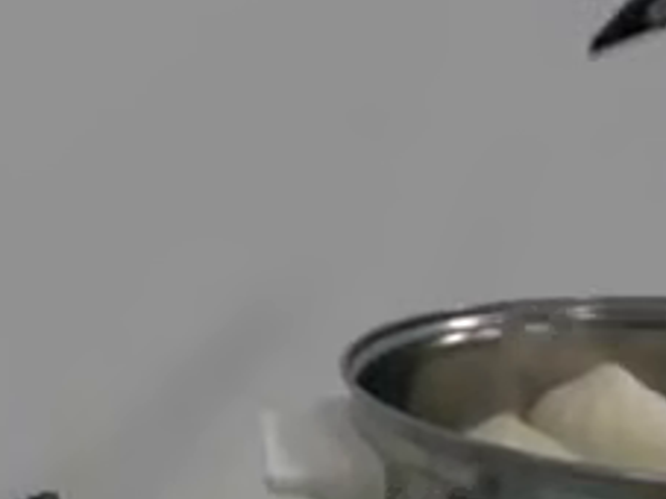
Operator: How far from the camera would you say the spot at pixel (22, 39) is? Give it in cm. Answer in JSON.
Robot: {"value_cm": 64.7}
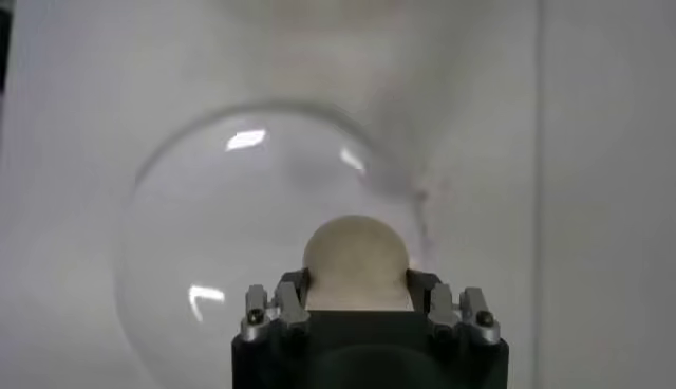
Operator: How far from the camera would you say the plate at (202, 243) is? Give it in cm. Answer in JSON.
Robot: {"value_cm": 35.9}
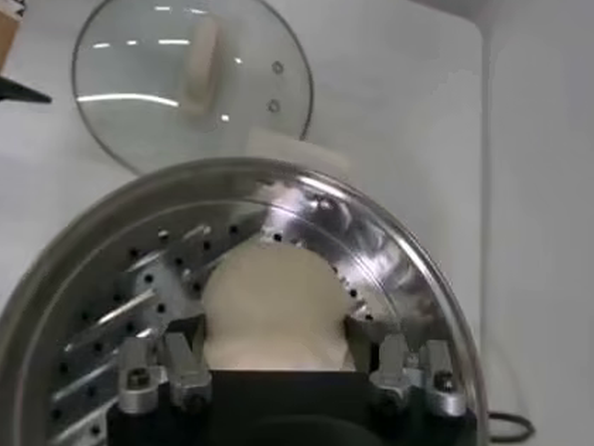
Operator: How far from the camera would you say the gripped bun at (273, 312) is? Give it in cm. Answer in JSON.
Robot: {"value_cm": 22.9}
